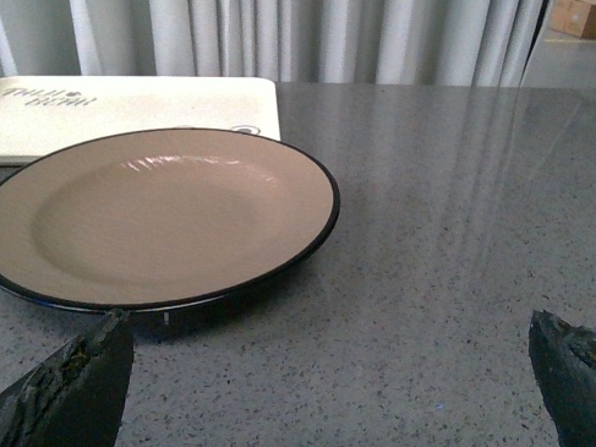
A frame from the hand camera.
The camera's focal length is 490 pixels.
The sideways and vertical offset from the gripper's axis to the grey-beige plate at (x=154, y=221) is 98 mm to the left and 104 mm down.
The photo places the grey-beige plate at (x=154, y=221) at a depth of 341 mm.
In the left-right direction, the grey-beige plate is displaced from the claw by 98 mm to the left.
